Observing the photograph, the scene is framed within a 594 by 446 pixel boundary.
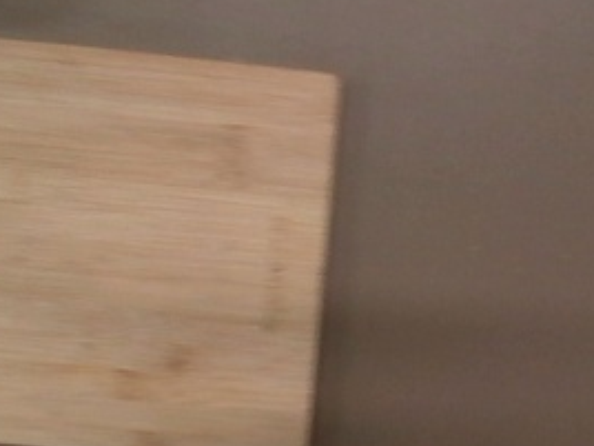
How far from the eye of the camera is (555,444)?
521 mm

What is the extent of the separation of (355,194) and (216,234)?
85 millimetres

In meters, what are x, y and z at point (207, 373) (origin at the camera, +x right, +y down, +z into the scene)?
(-0.053, 0.091, 0.516)

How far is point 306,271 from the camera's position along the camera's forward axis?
1.655ft

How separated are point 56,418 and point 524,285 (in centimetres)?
29.4

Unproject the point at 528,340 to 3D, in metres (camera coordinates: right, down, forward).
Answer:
(0.142, 0.072, 0.514)

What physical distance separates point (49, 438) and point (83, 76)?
0.217 meters

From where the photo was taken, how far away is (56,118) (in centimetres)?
50.4

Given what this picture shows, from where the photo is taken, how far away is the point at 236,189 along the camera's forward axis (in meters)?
0.501

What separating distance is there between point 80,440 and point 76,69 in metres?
0.220

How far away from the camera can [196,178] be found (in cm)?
50.2

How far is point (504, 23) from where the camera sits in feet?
1.615

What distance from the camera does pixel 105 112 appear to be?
0.501 m

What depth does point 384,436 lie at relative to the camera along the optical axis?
52.6cm

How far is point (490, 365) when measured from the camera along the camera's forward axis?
51.7 centimetres

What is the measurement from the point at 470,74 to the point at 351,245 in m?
0.122

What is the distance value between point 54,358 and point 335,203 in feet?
0.629

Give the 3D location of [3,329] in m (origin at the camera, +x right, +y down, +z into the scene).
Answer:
(-0.173, 0.064, 0.521)
